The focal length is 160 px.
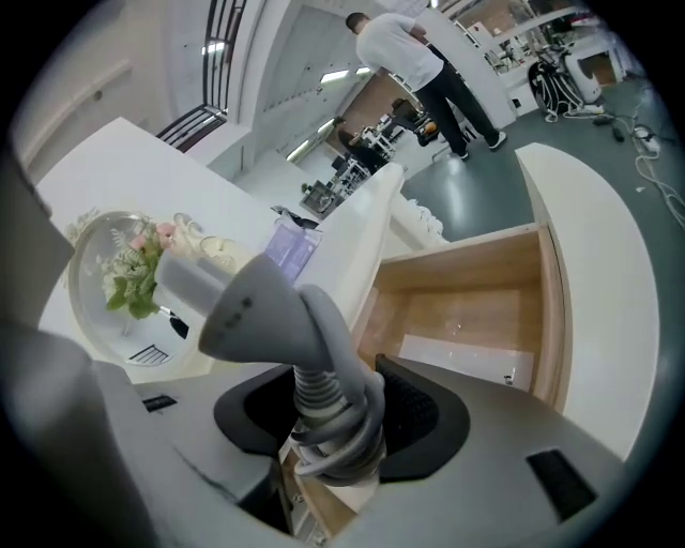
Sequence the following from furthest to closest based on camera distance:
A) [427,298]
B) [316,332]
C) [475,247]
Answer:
[427,298], [475,247], [316,332]

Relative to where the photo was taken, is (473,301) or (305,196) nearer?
(473,301)

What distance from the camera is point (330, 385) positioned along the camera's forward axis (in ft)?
0.23

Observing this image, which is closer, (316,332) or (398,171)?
(316,332)

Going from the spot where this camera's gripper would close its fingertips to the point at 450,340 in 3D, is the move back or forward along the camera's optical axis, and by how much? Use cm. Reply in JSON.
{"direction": "forward", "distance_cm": 5.2}

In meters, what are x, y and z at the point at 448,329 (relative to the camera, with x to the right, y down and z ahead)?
(0.127, 0.067, 0.167)

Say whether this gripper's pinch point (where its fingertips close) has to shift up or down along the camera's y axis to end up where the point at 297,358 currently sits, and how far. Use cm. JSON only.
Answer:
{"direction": "up", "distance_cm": 2.0}

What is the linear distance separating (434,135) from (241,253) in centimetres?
251.8

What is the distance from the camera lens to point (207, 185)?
0.43 metres

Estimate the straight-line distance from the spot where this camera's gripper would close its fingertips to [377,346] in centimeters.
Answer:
16.2

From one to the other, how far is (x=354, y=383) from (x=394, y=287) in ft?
0.71

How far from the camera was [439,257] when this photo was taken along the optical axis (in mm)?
152

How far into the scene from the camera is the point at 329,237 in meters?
0.28

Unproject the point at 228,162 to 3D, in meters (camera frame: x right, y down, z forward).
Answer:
(-1.878, -1.833, 2.040)

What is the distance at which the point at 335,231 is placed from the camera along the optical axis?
0.27 meters

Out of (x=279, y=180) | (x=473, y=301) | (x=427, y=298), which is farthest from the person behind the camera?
(x=279, y=180)

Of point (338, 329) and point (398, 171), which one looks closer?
point (338, 329)

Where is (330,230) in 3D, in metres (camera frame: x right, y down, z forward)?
(-0.023, -0.080, 0.301)

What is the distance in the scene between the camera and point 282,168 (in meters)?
3.30

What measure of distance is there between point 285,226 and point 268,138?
3.86m

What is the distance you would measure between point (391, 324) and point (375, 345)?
42mm

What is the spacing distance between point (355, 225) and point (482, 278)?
0.16 meters

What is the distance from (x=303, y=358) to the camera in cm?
5.8

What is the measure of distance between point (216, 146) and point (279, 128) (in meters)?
1.73

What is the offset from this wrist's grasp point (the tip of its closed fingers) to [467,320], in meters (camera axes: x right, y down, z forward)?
(0.150, 0.001, 0.048)

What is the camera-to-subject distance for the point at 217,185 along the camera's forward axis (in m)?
0.46

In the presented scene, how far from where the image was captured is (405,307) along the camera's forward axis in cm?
24.2
